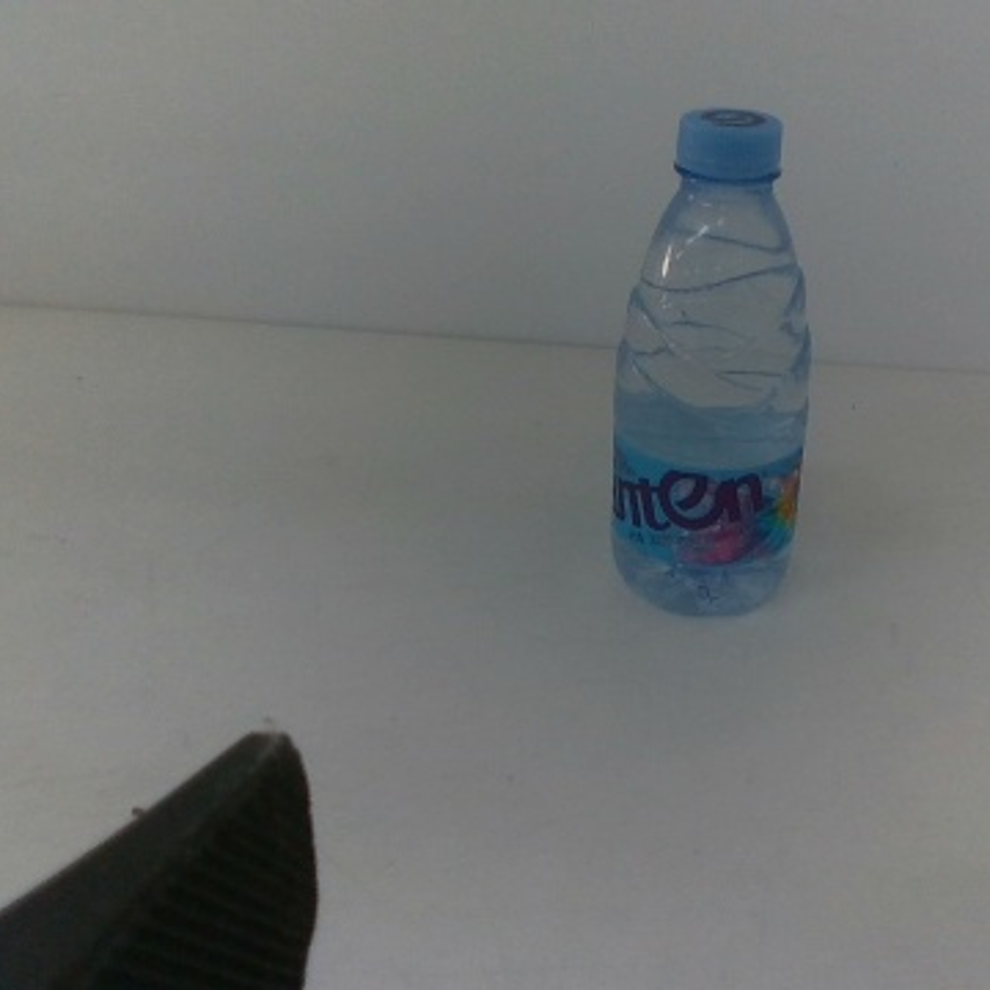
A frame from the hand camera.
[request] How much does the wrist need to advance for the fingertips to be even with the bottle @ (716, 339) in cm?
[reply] Roughly 28.3 cm.
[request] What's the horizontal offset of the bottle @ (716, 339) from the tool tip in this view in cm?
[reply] Right 2.2 cm.
